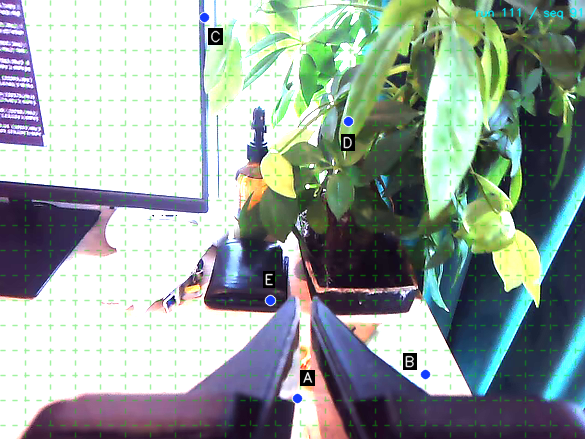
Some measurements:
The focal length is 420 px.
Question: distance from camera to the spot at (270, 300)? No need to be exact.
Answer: 19 inches

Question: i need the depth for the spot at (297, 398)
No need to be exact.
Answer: 15 inches

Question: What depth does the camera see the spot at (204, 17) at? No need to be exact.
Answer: 14 inches

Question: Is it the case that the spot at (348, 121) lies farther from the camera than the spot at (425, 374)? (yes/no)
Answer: no

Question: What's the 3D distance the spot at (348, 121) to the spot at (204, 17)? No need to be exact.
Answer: 8 inches

